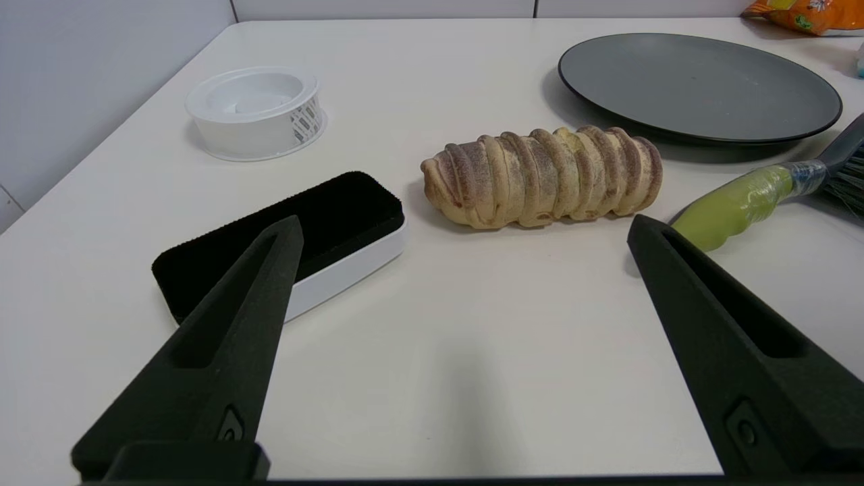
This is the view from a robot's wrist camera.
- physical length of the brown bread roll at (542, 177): 6 inches
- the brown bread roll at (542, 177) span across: 2 inches
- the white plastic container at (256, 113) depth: 13 inches
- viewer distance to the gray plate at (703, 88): 16 inches
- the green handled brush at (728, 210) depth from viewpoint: 10 inches
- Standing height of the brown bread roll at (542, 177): 2 inches
